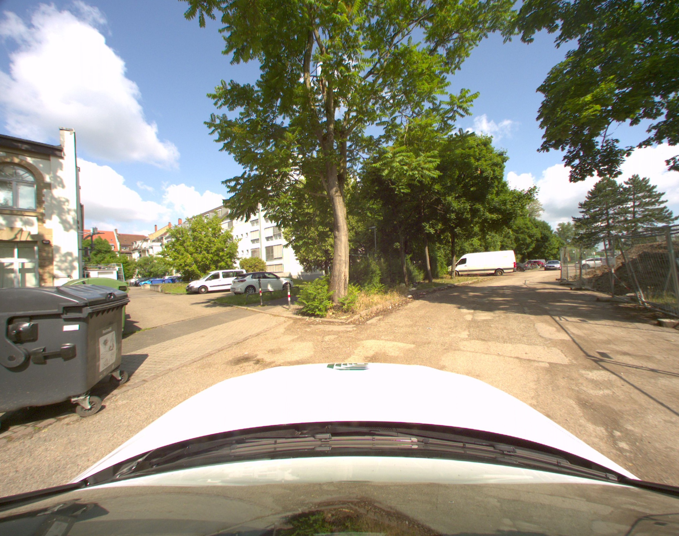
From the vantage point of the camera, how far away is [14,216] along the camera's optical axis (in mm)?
11580

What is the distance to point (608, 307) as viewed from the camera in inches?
282

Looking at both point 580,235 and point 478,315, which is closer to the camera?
point 478,315

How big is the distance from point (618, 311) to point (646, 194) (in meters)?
64.0

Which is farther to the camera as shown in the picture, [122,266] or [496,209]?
[122,266]

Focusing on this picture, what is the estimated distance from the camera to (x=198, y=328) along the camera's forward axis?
22.7 ft

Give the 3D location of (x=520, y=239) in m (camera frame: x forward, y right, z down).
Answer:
(47.71, 33.07, -5.08)

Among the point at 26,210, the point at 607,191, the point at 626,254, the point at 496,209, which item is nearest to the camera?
the point at 626,254

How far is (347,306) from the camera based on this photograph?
25.7 feet

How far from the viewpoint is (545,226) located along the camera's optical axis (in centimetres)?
6422

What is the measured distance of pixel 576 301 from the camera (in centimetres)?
857

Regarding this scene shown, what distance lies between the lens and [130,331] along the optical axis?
3501 mm

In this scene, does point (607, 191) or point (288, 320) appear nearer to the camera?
point (288, 320)

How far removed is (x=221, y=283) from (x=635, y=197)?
2717 inches

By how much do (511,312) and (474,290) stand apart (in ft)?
19.8

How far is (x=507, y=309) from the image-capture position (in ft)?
25.9

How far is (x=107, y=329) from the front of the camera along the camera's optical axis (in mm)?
3106

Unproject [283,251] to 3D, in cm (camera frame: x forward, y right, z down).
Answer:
(4030, -973, -235)

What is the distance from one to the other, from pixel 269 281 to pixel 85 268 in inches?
359

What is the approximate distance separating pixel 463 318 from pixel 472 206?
1239 cm

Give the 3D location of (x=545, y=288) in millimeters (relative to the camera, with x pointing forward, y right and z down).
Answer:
(12489, 9901, 1070)

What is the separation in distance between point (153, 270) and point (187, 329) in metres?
72.2

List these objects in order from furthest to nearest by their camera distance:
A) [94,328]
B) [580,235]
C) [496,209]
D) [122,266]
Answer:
[122,266], [580,235], [496,209], [94,328]
